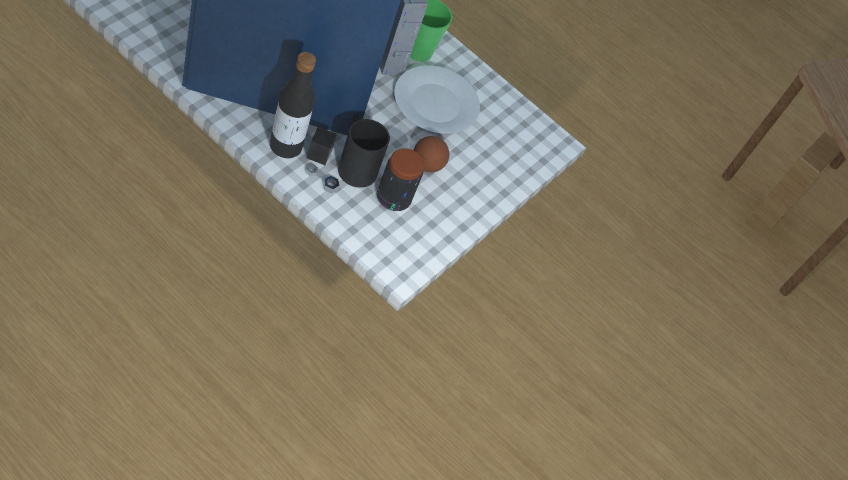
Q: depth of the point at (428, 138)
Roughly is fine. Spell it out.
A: Two hundred eight centimetres
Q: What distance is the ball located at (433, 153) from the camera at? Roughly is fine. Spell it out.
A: Two hundred seven centimetres
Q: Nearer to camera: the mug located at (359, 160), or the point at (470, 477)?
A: The mug located at (359, 160)
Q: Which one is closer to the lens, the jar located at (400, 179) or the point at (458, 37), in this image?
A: The jar located at (400, 179)
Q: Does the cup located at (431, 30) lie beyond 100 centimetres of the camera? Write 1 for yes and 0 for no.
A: 1
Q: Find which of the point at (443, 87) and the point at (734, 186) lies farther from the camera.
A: The point at (734, 186)
